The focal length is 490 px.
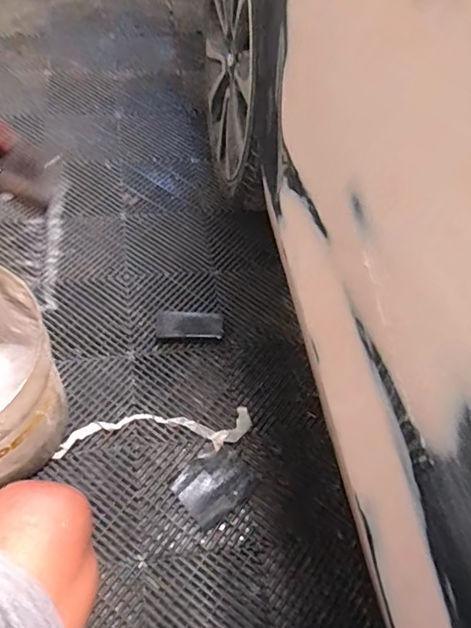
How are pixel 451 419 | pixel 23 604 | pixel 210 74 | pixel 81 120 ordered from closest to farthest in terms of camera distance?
pixel 451 419 → pixel 23 604 → pixel 210 74 → pixel 81 120

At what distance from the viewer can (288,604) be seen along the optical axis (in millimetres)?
783

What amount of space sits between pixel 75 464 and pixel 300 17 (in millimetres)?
777

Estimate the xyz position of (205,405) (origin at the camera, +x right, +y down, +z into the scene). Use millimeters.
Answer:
(-61, 185, 973)

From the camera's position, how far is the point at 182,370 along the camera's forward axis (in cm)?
101.1

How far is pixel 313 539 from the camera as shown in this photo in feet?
2.760

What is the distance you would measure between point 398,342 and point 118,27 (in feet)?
5.549

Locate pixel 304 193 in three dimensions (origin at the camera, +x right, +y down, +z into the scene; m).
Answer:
(0.088, -0.153, 0.639)

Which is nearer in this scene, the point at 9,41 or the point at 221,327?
the point at 221,327

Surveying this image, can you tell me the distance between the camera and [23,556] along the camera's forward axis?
47.1 centimetres

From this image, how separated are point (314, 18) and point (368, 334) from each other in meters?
0.337

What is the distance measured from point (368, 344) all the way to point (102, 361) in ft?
2.119

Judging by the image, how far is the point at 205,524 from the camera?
840mm

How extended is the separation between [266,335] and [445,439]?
692 mm

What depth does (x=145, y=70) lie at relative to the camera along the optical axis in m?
1.545

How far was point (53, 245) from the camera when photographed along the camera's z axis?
1.185 meters

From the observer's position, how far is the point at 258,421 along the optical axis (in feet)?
3.151

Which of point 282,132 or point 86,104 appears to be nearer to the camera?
point 282,132

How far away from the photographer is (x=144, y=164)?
135.1 centimetres

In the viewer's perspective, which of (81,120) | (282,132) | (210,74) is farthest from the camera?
(81,120)

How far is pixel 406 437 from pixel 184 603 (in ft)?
1.756

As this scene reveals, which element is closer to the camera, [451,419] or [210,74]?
[451,419]

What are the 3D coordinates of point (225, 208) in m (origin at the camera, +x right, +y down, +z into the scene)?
(-0.026, -0.266, 1.262)
